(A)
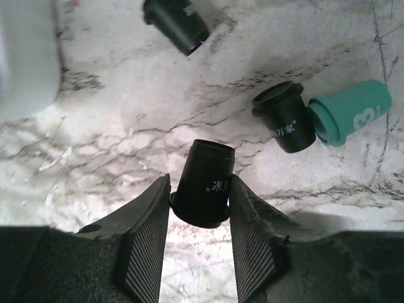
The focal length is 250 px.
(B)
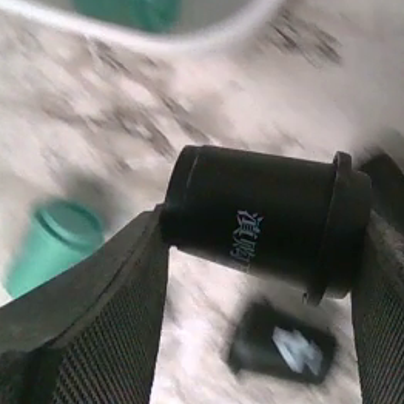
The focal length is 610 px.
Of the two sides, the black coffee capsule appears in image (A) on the right.
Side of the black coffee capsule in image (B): right.
